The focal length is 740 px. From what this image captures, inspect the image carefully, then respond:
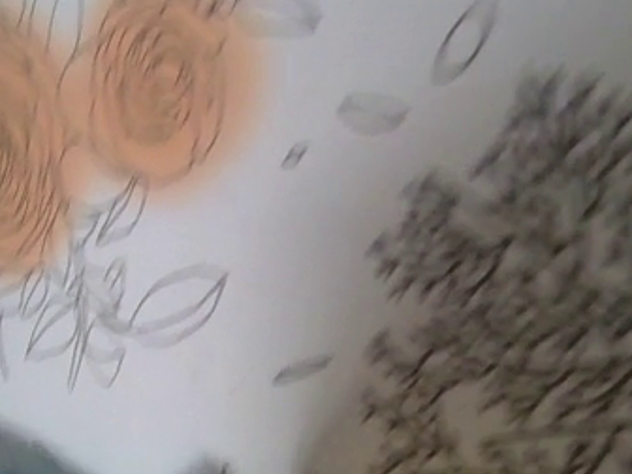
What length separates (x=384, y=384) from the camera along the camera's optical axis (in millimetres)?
84

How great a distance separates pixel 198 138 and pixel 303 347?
0.100 feet

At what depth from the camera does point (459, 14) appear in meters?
0.074

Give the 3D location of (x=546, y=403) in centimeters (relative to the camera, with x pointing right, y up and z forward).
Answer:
(2.3, -1.6, 7.3)

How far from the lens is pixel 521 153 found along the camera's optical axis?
0.237ft

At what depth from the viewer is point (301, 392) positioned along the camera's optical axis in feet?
0.298

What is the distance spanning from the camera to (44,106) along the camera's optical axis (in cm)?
11.5

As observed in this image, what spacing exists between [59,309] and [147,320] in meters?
0.022

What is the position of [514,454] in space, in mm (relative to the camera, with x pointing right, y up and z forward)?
(20, -22, 76)

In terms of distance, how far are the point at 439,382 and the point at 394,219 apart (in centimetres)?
1.8

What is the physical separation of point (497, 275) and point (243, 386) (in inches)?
1.52

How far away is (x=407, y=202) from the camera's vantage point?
8.0 centimetres

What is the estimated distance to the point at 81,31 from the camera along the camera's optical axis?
108 millimetres

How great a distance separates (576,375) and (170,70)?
0.063 m

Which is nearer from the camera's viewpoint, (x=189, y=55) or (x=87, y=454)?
(x=189, y=55)

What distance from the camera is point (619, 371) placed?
69 mm

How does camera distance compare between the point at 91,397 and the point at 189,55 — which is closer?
the point at 189,55

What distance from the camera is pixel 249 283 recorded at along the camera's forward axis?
0.308ft

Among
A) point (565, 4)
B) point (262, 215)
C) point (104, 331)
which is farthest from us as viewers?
point (104, 331)

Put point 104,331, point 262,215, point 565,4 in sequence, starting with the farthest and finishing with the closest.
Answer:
point 104,331 → point 262,215 → point 565,4

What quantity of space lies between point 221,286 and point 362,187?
26 millimetres

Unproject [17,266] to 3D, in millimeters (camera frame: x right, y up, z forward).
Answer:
(-52, -5, 124)
